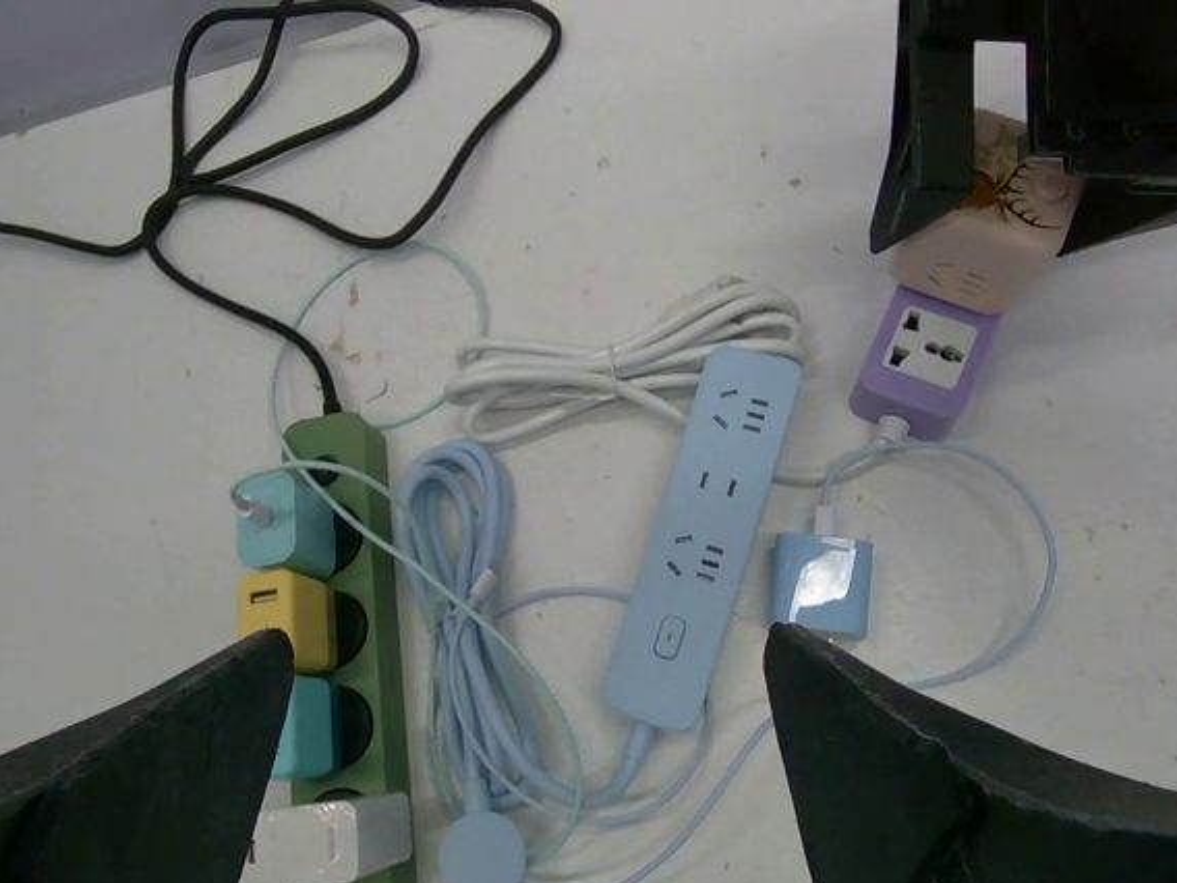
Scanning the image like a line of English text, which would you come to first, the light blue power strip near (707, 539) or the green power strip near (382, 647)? the green power strip
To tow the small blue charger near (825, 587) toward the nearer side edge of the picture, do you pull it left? no
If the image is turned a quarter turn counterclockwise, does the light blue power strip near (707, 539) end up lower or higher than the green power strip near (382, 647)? higher
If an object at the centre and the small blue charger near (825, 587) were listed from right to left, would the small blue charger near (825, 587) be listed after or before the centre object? before
